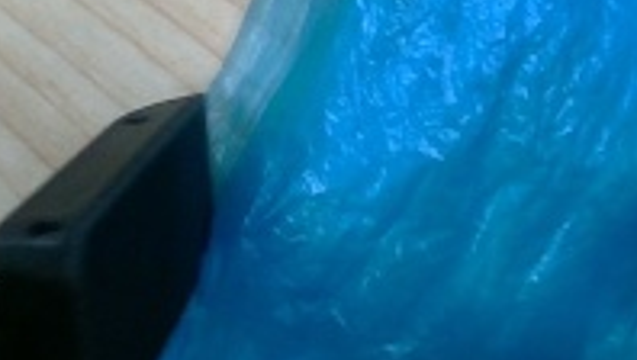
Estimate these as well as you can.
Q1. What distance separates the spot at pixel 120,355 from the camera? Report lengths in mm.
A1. It's roughly 70 millimetres from the lens.

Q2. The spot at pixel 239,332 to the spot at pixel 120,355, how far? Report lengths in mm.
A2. Close to 24 millimetres.

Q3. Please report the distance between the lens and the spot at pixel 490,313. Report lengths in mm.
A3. The camera is 89 millimetres from the spot at pixel 490,313.

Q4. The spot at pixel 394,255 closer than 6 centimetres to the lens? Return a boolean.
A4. False

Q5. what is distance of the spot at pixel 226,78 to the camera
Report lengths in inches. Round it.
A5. 4 inches from the camera.

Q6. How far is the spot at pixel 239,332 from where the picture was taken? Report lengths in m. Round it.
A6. Close to 0.09 metres.

